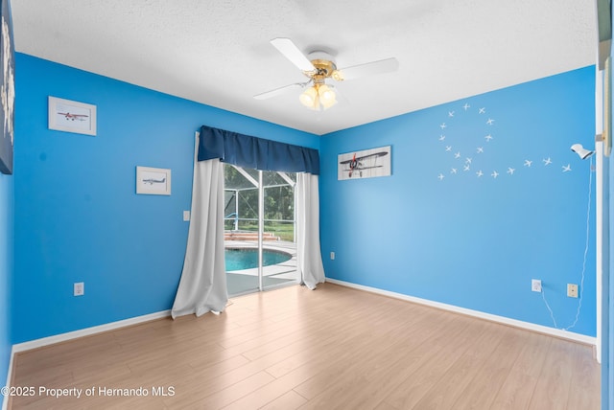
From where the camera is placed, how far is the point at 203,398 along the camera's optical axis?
5.96 feet

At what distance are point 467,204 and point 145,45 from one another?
3.54m

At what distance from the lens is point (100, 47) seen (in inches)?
90.5

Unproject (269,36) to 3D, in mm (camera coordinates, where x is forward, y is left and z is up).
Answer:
(2170, 291, 1292)

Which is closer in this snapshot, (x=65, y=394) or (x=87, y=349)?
(x=65, y=394)

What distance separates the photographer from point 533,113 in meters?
2.86

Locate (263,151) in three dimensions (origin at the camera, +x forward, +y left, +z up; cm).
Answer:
(404, 62, 76)

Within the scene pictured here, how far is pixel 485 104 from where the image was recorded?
3.15 meters

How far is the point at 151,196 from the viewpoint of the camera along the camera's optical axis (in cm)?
308

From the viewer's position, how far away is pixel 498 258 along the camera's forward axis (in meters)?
3.04

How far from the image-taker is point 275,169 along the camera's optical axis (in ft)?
13.8

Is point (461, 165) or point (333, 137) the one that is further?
point (333, 137)

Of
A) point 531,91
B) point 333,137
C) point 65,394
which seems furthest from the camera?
point 333,137

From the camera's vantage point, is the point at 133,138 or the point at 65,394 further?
the point at 133,138

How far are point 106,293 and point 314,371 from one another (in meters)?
2.16

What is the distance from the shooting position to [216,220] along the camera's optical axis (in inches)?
137

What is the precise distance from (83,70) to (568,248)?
4.86 m

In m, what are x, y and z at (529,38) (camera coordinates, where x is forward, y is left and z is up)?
(2.17, -1.70, 1.28)

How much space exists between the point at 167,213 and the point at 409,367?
282 centimetres

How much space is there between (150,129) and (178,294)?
1856mm

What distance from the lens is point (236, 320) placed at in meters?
3.09

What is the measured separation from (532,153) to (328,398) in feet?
9.73

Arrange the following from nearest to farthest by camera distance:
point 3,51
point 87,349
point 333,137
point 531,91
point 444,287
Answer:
1. point 3,51
2. point 87,349
3. point 531,91
4. point 444,287
5. point 333,137
